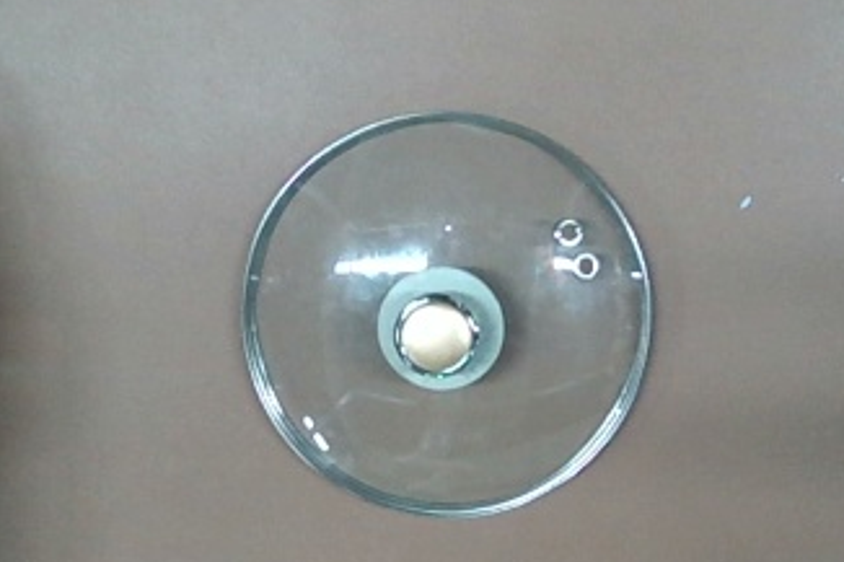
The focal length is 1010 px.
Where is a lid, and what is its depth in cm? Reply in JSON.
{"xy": [449, 299], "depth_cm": 54.3}
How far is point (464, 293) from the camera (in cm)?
55.0
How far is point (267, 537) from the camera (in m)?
0.630
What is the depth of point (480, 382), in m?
0.600
